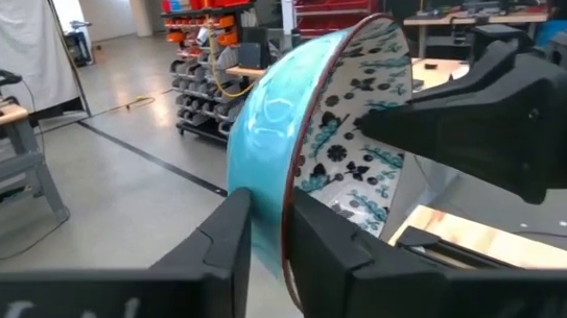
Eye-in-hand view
<question>Please find the distance between the teal bowl at [300, 146] and the gripper's fingertips. Tell me briefly.</question>
<answer>Close to 3cm.</answer>
